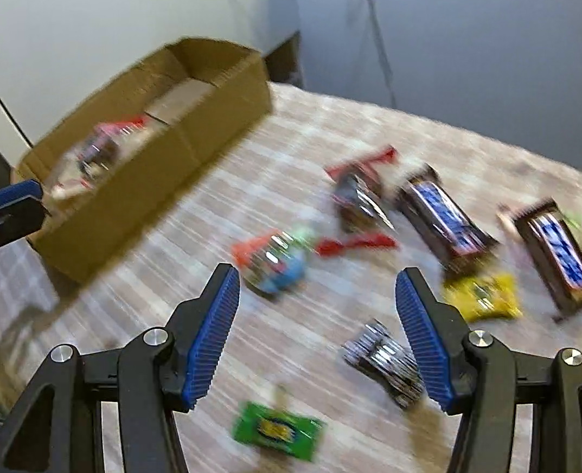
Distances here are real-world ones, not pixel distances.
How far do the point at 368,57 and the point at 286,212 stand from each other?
0.583 m

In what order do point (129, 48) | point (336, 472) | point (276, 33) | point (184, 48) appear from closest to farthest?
1. point (336, 472)
2. point (184, 48)
3. point (129, 48)
4. point (276, 33)

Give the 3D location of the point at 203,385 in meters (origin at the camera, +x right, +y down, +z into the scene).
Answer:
(-0.023, 0.040, 0.080)

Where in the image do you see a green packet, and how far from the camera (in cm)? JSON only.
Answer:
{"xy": [277, 430], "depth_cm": 15.6}

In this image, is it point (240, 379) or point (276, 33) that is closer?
point (240, 379)

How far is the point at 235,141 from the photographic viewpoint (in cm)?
29.5

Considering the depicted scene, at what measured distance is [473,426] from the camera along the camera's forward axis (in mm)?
51

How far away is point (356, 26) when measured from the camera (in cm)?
60.2

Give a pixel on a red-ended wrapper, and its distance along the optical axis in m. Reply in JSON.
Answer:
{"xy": [359, 198], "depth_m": 0.196}

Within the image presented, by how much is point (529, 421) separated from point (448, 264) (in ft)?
0.365

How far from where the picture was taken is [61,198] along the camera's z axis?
0.829 feet

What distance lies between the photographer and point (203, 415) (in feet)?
0.565

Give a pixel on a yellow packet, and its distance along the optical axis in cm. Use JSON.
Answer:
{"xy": [481, 295], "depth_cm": 17.1}

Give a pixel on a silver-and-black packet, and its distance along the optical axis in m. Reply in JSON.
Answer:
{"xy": [385, 359], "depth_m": 0.167}

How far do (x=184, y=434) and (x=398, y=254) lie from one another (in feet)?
0.573

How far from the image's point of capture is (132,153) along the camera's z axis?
0.708 ft

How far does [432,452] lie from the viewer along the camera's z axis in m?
0.139

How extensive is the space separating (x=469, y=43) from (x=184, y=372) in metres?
0.671

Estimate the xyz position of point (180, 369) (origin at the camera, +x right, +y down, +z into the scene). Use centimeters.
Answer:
(-2.7, 3.3, 7.4)

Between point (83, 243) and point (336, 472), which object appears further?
point (83, 243)

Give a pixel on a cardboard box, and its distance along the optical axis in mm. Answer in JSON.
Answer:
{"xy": [161, 165], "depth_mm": 243}

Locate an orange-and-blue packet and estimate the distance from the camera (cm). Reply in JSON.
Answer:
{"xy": [271, 262], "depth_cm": 20.3}

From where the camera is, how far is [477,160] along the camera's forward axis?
0.229 metres
